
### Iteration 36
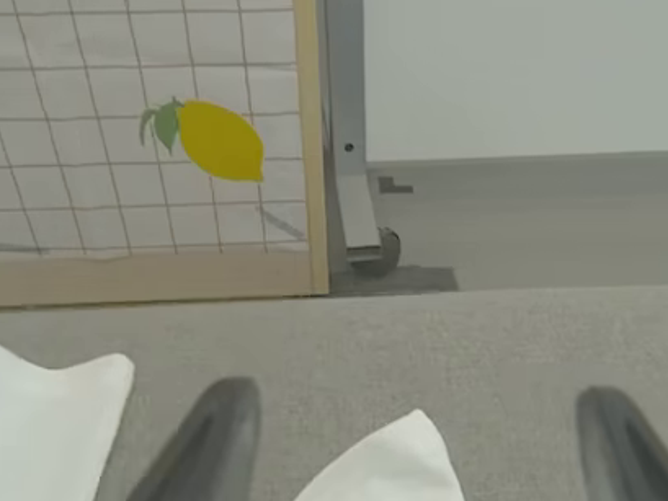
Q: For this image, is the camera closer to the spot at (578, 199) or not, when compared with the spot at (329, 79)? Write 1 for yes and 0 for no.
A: 0
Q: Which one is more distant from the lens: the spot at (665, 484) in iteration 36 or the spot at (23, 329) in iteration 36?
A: The spot at (23, 329) in iteration 36.

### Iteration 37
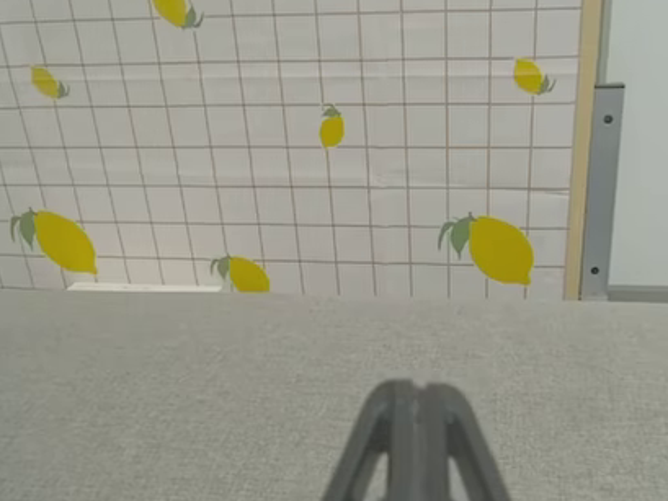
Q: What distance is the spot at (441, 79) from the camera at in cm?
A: 94.4 cm.
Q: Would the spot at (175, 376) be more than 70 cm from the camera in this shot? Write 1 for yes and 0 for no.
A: 0
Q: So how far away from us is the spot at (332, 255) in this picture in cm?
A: 105.5 cm.
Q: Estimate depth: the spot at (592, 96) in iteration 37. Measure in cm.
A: 91.8 cm.
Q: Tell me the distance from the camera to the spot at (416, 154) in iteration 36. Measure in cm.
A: 103.8 cm.
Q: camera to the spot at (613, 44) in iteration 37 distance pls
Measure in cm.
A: 103.9 cm.
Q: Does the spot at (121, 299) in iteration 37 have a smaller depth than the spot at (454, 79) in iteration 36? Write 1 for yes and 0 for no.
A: 1
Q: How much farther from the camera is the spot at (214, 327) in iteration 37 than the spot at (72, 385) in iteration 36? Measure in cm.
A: 15.1 cm.
